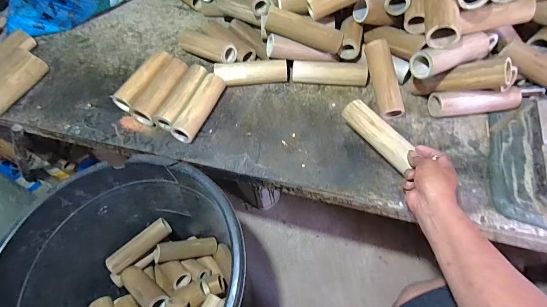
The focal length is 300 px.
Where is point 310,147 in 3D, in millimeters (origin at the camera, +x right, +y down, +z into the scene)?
(80, -13, 651)

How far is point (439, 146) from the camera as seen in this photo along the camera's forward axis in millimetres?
641

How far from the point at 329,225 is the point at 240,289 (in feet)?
2.06

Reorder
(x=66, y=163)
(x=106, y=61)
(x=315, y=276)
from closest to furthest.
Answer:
(x=106, y=61) → (x=315, y=276) → (x=66, y=163)

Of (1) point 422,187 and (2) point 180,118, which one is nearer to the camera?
(1) point 422,187

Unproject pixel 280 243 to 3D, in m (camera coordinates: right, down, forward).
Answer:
(0.023, 0.320, 1.060)

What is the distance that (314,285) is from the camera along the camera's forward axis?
974mm

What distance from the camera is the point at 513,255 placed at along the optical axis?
0.84 meters

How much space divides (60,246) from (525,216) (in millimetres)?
950

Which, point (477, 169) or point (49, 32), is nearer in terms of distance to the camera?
point (477, 169)

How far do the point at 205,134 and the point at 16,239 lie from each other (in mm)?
426

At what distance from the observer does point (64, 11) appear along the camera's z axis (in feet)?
2.97

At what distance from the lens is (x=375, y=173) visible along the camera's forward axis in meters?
0.61

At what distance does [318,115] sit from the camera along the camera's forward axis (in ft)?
2.31

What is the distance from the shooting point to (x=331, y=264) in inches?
39.38

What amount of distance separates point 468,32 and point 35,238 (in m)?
1.02

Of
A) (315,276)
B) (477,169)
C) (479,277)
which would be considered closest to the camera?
(479,277)

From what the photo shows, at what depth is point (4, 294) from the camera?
56.7cm

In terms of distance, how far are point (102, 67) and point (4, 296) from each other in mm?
586

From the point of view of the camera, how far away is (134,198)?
0.79m

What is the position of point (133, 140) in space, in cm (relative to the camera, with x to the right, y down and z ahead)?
(-32.6, -3.0, 69.5)

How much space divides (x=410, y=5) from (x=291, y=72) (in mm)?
297

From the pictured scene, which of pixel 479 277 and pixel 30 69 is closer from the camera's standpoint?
pixel 479 277
